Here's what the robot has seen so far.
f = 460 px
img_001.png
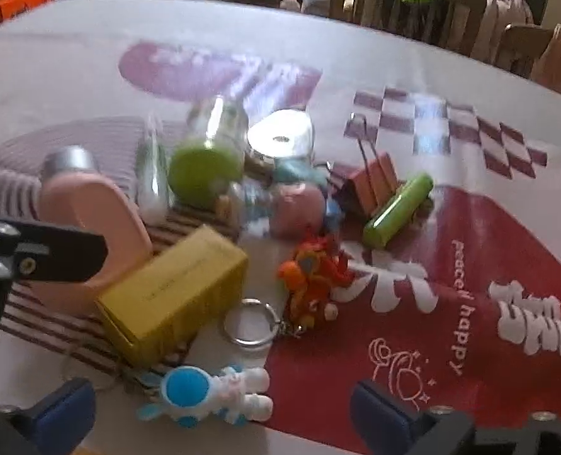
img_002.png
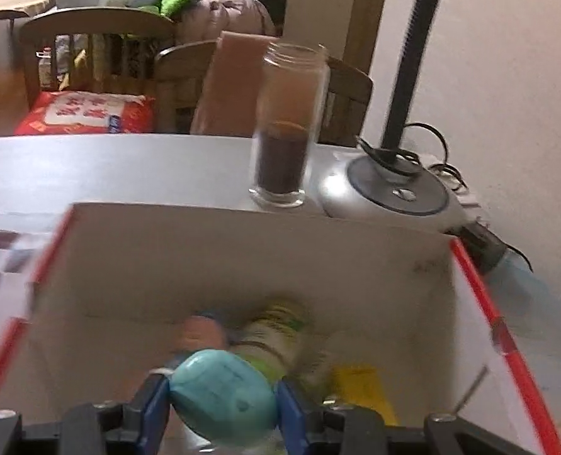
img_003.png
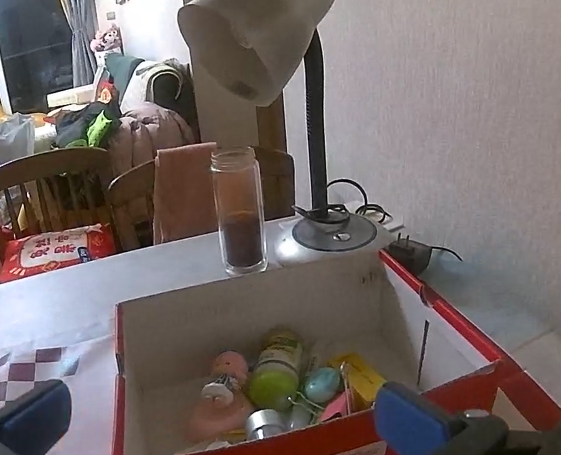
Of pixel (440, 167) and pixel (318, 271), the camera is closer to pixel (318, 271).
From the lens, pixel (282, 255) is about 68 centimeters away.
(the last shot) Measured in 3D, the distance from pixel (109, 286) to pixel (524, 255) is 61 centimeters.
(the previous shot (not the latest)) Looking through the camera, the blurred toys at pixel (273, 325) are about 32 centimeters away.
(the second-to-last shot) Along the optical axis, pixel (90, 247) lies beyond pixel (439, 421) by 23 centimeters.
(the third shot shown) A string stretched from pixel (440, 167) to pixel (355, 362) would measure 44 centimeters.
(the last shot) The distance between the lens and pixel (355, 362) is 43 centimeters.
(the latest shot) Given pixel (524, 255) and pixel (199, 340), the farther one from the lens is pixel (524, 255).
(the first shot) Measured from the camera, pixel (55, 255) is 14 centimeters away.
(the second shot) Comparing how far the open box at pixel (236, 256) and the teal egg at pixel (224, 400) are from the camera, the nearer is the teal egg.
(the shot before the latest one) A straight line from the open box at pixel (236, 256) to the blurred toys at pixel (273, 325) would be 6 centimeters long.
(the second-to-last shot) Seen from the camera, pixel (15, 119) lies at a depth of 213 centimeters.
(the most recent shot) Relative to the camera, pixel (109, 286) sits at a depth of 65 centimeters.
